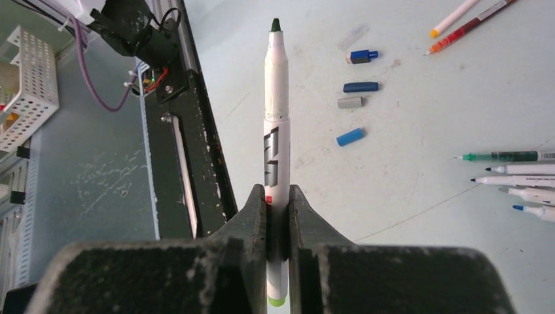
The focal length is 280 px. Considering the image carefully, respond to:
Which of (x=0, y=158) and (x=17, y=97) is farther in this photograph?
(x=0, y=158)

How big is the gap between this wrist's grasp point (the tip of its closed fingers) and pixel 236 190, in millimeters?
256

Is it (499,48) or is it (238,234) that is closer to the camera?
(238,234)

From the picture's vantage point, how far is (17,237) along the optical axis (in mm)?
602

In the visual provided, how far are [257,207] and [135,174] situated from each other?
460 mm

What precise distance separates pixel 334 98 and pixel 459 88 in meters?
0.14

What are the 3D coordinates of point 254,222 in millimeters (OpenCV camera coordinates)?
(-8, 22, 94)

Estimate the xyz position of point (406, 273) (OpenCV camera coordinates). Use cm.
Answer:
(1.5, 1.3, 3.2)

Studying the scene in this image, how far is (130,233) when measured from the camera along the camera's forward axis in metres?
0.46

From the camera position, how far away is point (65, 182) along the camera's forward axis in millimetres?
585

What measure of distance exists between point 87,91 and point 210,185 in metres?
0.47

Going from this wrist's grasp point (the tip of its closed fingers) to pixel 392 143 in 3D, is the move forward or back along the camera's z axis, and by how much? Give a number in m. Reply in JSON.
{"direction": "forward", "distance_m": 0.172}

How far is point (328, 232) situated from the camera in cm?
8.5

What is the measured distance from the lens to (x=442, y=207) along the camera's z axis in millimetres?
282

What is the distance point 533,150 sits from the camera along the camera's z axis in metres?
0.26

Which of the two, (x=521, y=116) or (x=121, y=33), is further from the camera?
(x=121, y=33)

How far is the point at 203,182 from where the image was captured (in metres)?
0.43

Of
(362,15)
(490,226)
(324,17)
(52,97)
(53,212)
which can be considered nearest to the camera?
(490,226)

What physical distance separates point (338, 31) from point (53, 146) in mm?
681

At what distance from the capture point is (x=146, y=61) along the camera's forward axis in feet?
1.68

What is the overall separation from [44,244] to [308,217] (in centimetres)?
67.7

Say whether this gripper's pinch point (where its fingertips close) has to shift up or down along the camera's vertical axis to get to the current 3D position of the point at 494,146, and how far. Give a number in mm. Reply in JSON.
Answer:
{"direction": "up", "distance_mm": 29}

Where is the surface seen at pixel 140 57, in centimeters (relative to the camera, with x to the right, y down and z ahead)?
(-24.9, -17.8, 50.0)

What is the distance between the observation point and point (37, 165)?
0.66 m

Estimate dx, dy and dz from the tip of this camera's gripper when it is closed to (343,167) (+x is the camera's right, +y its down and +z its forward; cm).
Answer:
(7.7, -0.6, 19.0)

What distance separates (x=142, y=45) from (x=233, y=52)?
15.7 cm

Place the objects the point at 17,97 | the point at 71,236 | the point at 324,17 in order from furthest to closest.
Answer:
the point at 17,97 → the point at 71,236 → the point at 324,17
